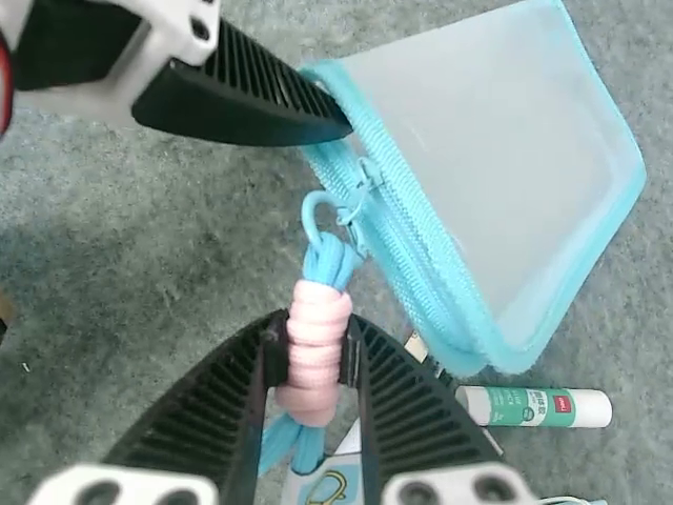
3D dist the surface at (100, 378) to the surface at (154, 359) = 25 millimetres
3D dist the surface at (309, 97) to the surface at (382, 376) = 90 millimetres
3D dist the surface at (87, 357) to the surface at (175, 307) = 46 millimetres
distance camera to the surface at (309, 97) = 150 millimetres
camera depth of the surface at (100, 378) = 228 millimetres
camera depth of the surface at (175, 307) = 238 millimetres
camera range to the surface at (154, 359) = 233 millimetres
